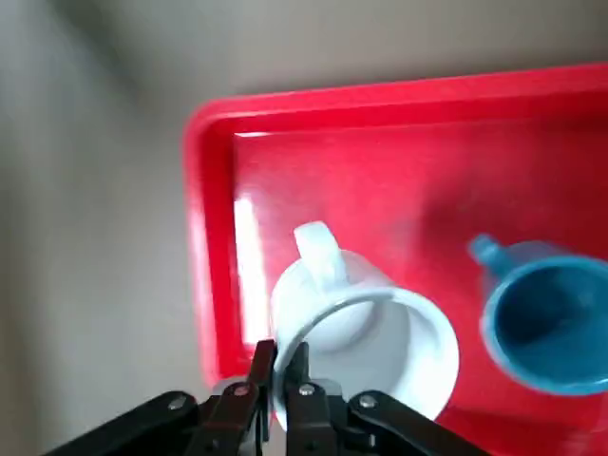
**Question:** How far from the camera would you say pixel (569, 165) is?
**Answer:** 23.3 cm

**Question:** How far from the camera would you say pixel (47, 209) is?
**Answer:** 39.9 cm

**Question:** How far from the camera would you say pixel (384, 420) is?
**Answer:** 9.4 cm

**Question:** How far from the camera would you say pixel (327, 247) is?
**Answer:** 15.7 cm

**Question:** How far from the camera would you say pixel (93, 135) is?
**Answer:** 35.9 cm

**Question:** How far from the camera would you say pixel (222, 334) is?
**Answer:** 32.8 cm

